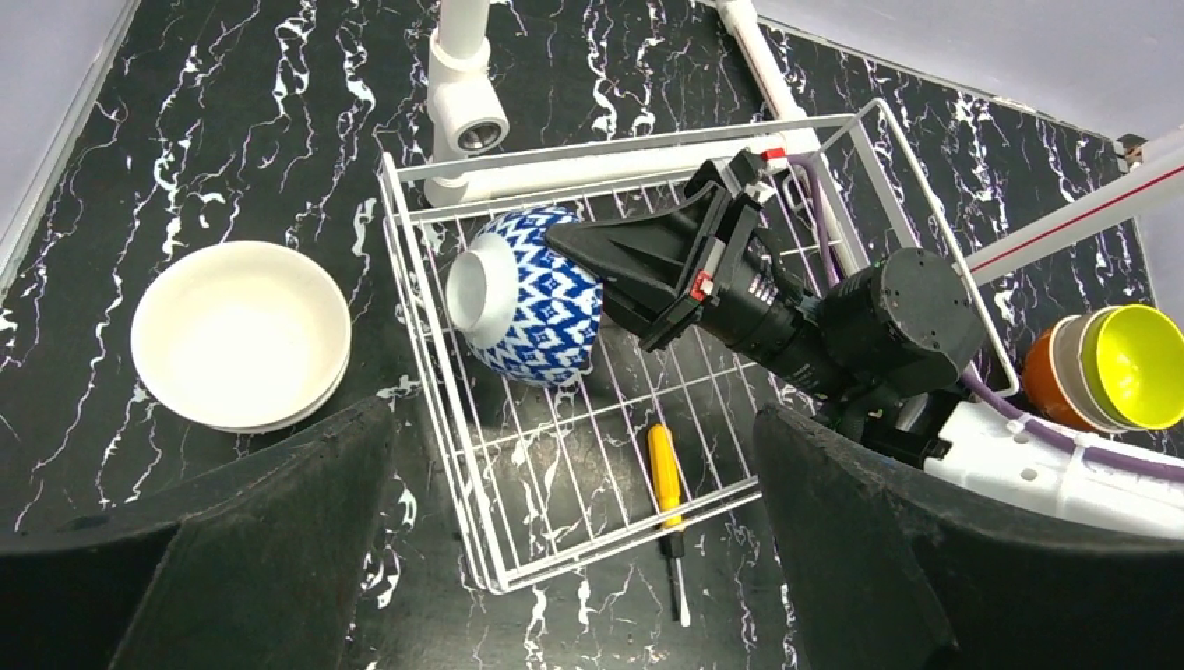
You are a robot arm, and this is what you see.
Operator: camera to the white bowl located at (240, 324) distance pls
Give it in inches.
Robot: Around 15.4 in
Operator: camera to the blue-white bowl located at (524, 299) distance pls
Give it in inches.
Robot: Around 13.2 in
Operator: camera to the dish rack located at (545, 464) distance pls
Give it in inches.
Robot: Around 18.0 in
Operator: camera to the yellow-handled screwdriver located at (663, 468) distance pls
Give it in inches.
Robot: Around 18.3 in
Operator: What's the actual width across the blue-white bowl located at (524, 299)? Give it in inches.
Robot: Around 3.4 in
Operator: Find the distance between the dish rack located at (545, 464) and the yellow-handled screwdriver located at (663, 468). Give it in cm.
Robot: Around 9.2 cm
